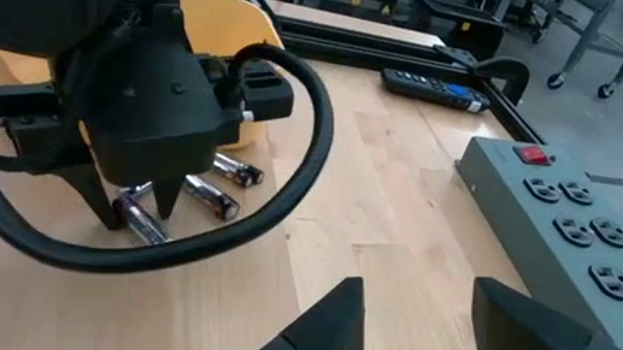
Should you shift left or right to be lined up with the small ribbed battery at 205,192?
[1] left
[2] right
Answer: [1]
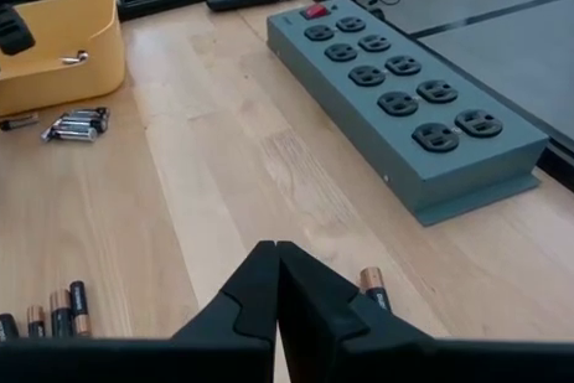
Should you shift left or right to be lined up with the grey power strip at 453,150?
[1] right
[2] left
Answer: [1]
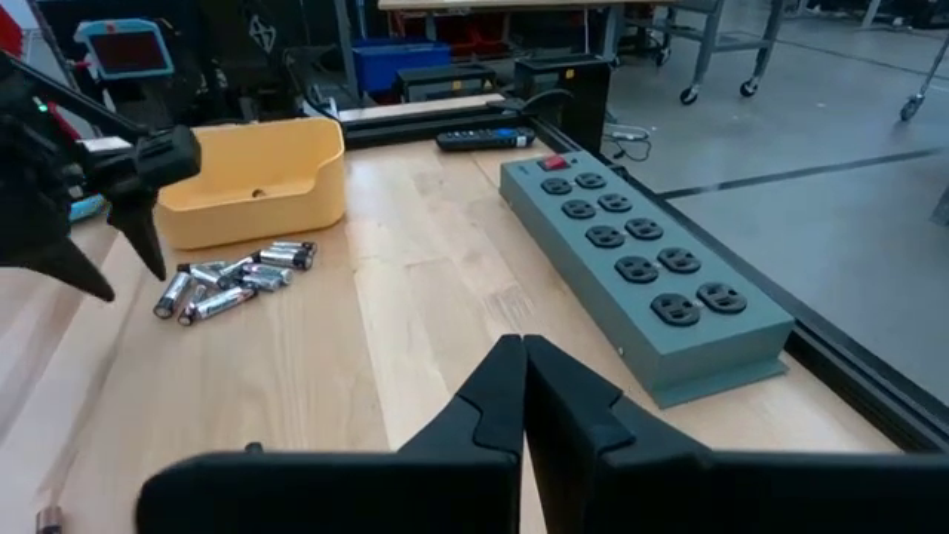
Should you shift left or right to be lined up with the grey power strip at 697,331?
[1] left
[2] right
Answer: [2]
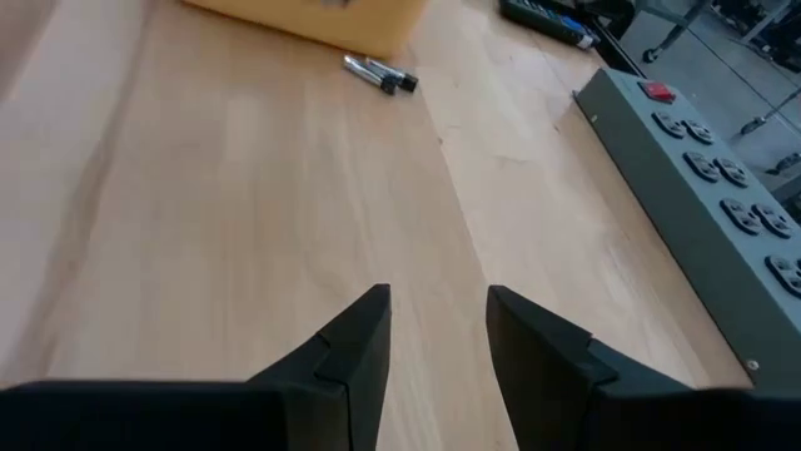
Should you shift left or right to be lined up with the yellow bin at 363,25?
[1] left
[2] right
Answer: [1]
